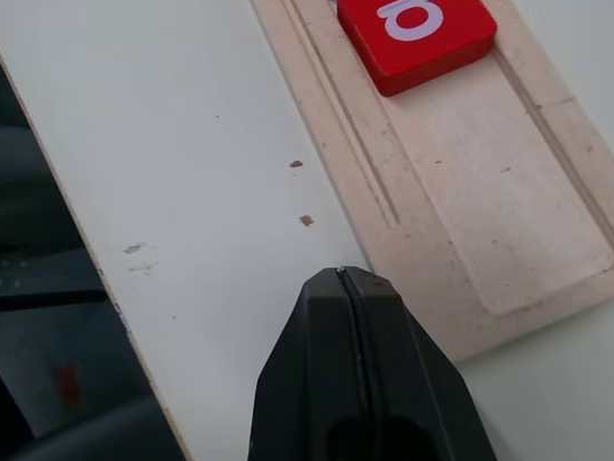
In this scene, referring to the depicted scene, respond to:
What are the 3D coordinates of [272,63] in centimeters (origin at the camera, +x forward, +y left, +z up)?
(13.3, 1.0, 5.0)

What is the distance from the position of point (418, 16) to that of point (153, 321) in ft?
0.342

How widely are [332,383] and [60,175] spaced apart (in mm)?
109

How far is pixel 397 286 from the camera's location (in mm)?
107

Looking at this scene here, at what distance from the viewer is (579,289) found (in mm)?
104

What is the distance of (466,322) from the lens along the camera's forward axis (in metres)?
0.103

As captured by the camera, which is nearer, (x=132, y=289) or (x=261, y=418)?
(x=261, y=418)

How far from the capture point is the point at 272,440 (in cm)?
5.8

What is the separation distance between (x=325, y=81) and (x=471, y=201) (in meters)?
0.051

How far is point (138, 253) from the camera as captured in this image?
0.121m

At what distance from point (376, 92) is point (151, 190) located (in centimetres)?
6.8

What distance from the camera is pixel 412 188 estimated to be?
0.114 meters

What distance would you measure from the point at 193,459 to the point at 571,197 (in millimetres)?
113

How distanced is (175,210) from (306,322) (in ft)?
0.221

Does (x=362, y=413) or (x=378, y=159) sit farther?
(x=378, y=159)

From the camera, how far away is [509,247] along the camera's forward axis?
108 millimetres

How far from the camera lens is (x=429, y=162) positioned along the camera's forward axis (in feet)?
0.379

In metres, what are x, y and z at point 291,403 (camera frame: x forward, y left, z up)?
(0.061, 0.002, -0.024)

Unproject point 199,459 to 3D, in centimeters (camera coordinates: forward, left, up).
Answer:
(10.3, 2.5, -5.4)

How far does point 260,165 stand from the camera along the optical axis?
124 mm

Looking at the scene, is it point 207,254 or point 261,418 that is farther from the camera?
point 207,254
